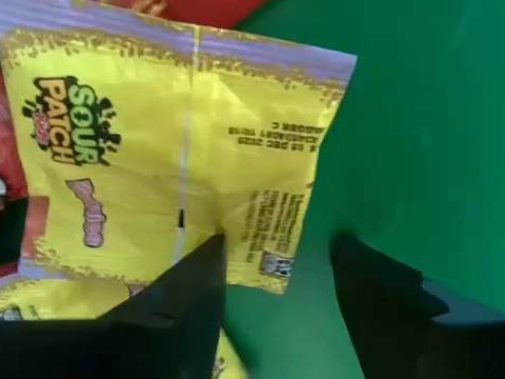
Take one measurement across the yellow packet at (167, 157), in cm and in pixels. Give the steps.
True span ≈ 8.0 cm
Edges: (13, 126), (312, 187)
Apparent span = √((312 - 13)² + (187 - 126)²) = 305 px
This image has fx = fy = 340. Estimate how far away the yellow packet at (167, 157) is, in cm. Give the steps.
Distance = focal length · true span / apparent span = 340 · 8.0 / 305 = 8.9 cm
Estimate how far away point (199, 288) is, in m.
0.067
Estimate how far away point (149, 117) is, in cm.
8.4
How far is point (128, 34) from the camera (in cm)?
7.8
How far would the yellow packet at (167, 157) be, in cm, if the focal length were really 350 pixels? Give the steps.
Distance = focal length · true span / apparent span = 350 · 8.0 / 305 = 9.2 cm
